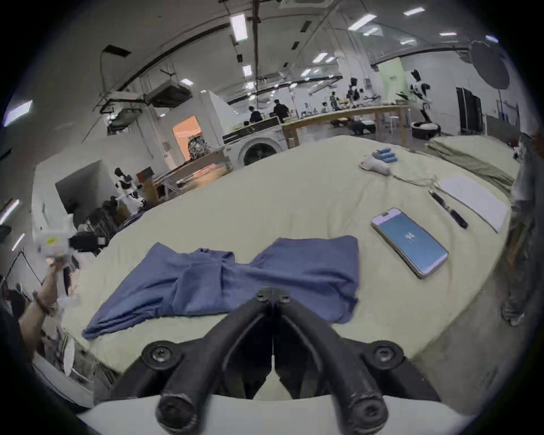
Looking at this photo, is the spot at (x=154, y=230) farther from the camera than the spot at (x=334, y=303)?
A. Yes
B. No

A.

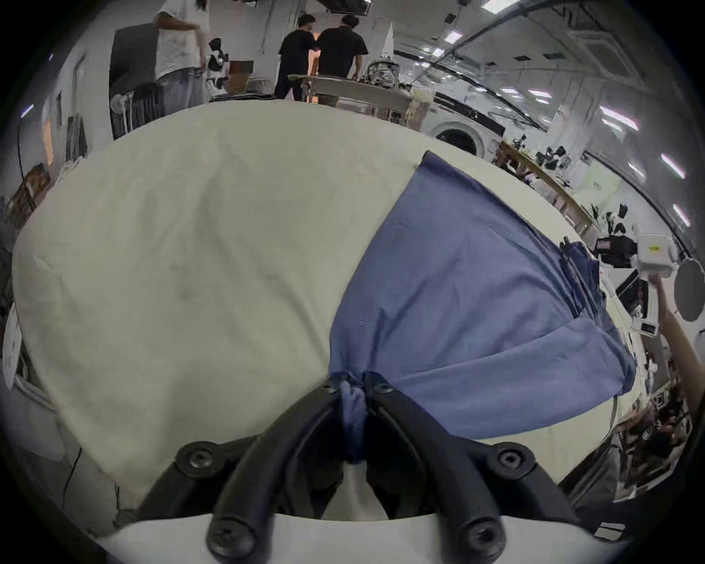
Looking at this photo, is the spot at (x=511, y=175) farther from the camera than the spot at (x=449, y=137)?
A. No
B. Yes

A.

